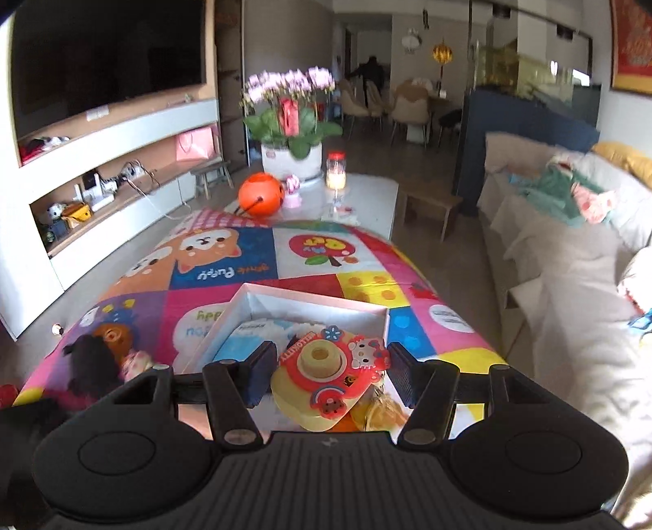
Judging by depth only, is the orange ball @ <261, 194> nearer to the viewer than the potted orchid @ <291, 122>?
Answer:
yes
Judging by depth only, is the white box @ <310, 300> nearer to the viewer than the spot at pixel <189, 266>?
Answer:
yes
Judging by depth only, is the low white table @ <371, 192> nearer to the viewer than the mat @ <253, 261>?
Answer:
no
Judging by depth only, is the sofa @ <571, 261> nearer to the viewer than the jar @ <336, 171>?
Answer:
yes
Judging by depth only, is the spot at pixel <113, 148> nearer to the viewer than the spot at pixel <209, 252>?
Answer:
no
